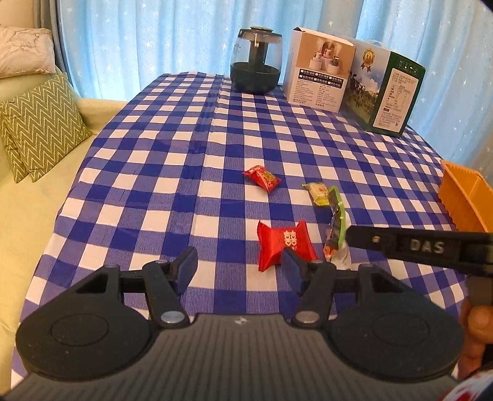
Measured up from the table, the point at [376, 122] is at 2.9 cm.
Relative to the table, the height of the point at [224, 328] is 12.8 cm.
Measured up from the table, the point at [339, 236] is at 2.7 cm.
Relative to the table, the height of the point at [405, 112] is 7.6 cm.
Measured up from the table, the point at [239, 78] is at 3.2 cm.
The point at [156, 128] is 0.0 cm above the table.
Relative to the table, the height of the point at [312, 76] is 7.6 cm.
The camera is 19.4 cm above the table.
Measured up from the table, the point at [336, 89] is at 5.8 cm.
